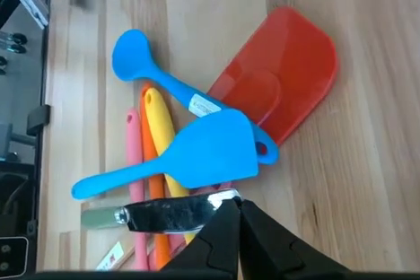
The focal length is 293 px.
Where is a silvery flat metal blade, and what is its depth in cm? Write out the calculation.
Location: (170, 214)
Edges: (159, 199), (163, 232)
Apparent span = sqrt((163 - 159)**2 + (232 - 199)**2) = 33 px
Real span ~ 1.7 cm
Depth = focal length * real span / apparent span = 293 * 1.7 / 33 = 15.1 cm
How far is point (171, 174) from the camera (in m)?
0.180
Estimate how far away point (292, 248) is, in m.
0.066
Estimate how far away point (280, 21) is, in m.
0.168
